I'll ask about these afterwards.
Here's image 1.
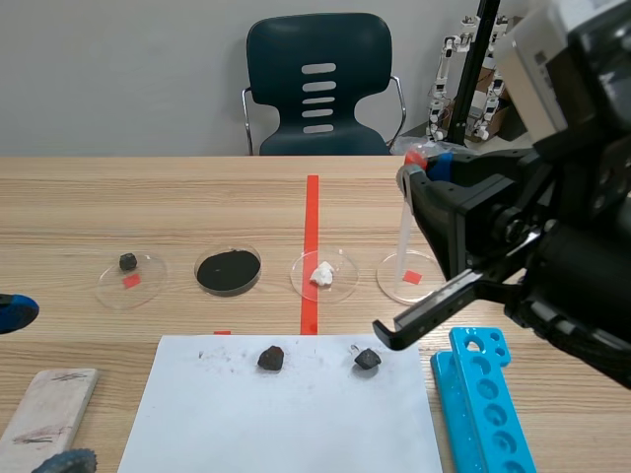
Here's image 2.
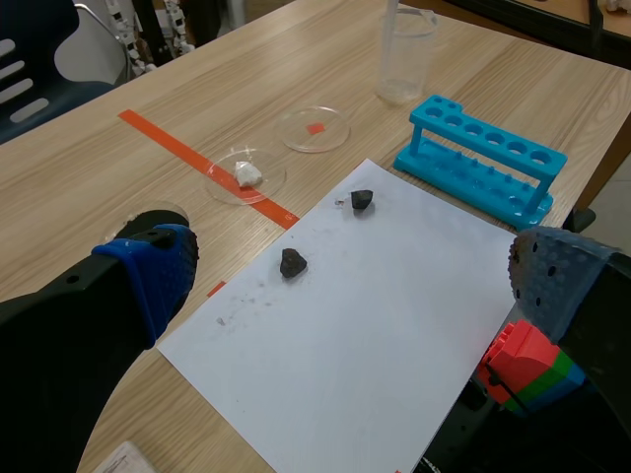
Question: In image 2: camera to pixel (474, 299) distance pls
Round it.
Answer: around 0.35 m

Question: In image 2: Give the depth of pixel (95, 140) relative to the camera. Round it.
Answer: around 0.49 m

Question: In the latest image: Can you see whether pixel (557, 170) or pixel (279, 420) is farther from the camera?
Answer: pixel (557, 170)

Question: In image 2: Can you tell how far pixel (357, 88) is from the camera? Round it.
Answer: around 0.56 m

